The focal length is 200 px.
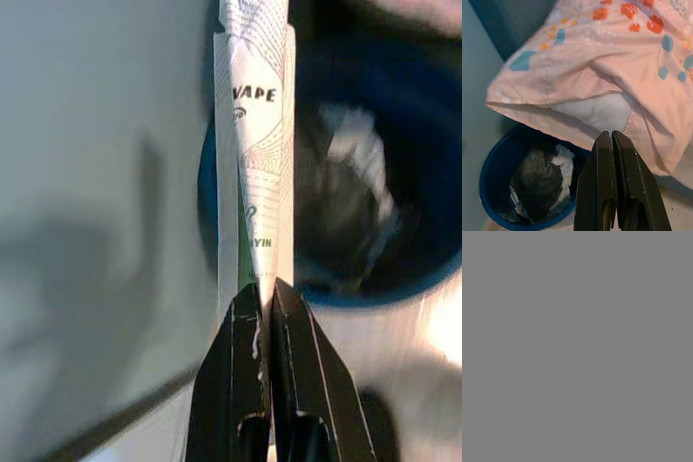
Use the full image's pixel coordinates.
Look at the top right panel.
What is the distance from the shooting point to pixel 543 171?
2.061 ft

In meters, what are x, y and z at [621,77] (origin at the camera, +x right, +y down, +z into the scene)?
(0.066, -0.057, 0.290)

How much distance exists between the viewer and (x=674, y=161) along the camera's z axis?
34.1 centimetres

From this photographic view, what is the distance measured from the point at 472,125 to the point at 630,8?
443 mm

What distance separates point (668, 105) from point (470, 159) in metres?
0.499

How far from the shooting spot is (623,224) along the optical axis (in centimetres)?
7.4

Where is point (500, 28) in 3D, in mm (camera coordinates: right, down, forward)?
(-155, -176, 405)

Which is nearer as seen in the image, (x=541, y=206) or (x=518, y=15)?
(x=518, y=15)

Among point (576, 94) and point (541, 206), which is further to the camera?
point (541, 206)

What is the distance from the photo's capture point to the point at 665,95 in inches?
11.86

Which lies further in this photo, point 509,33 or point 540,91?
point 509,33

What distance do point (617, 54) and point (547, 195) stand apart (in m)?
0.473

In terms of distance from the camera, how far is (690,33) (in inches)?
13.69

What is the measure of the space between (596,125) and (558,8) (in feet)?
0.845

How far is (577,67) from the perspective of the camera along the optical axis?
0.309 meters

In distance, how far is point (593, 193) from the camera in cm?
6.9

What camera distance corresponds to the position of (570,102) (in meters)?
0.330
